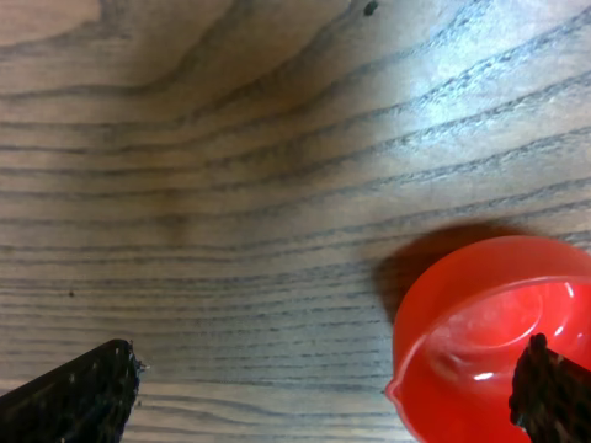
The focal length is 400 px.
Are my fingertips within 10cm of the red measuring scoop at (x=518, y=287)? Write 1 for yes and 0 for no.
1
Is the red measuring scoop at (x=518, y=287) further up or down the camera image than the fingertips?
up
